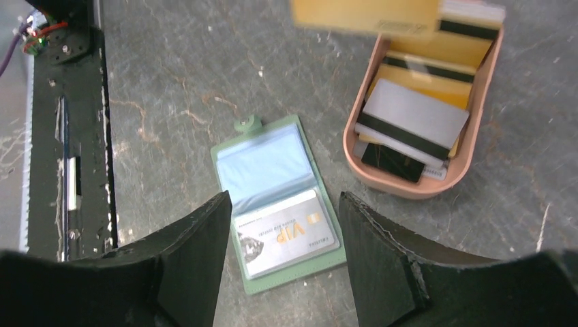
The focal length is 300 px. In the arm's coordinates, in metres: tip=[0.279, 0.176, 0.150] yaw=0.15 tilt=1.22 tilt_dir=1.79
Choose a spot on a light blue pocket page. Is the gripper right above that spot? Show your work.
Light blue pocket page: pixel (266, 167)
Going straight down, the gripper lands at: (314, 226)
Error right in the picture ≈ -0.048 m
Error up in the picture ≈ 0.062 m
Picture right, in the arm's axes = (cos(yaw), sin(yaw)) = (cos(0.15), sin(0.15)) = (0.989, 0.149)
Picture up, in the arm's axes = (-sin(yaw), cos(yaw)) = (-0.149, 0.989)
Move = error right × picture right + error up × picture up = -0.048 × (0.989, 0.149) + 0.062 × (-0.149, 0.989) = (-0.057, 0.054) m
New position = tip + move = (0.279, 0.176) + (-0.057, 0.054) = (0.222, 0.230) m
Distance to move = √((-0.057)² + 0.054²) = 0.079 m
Lined up (within 0.02 m)? 0.079 ≥ 0.02, so no
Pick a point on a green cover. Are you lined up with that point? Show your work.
Green cover: pixel (249, 126)
Going straight down, the gripper lands at: (314, 226)
Error right in the picture ≈ -0.059 m
Error up in the picture ≈ 0.098 m
Picture right, in the arm's axes = (cos(yaw), sin(yaw)) = (cos(0.15), sin(0.15)) = (0.989, 0.149)
Picture up, in the arm's axes = (-sin(yaw), cos(yaw)) = (-0.149, 0.989)
Move = error right × picture right + error up × picture up = -0.059 × (0.989, 0.149) + 0.098 × (-0.149, 0.989) = (-0.073, 0.088) m
New position = tip + move = (0.279, 0.176) + (-0.073, 0.088) = (0.206, 0.264) m
Distance to move = √((-0.073)² + 0.088²) = 0.114 m
Lined up (within 0.02 m)? 0.114 ≥ 0.02, so no
